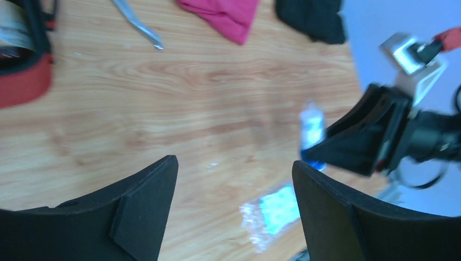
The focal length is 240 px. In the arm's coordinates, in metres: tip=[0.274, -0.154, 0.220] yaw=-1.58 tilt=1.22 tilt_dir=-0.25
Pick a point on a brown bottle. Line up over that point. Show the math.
Brown bottle: pixel (16, 45)
Where the gripper would land: (151, 180)
Offset right in the image: about -0.155 m
Offset up in the image: about 0.116 m
Image right, in the arm's axes = (cos(yaw), sin(yaw)) = (cos(-1.58), sin(-1.58)) = (-0.009, -1.000)
Image up, in the arm's axes = (-sin(yaw), cos(yaw)) = (1.000, -0.009)
Move = offset right * image right + offset up * image up = -0.155 * (-0.009, -1.000) + 0.116 * (1.000, -0.009) = (0.117, 0.154) m
Target = tip + move = (0.274, -0.154) + (0.117, 0.154) = (0.391, 0.000) m
Distance to move = sqrt(0.117^2 + 0.154^2) = 0.193 m
Lined up before moving (within 0.02 m)? 0.193 >= 0.02, so no
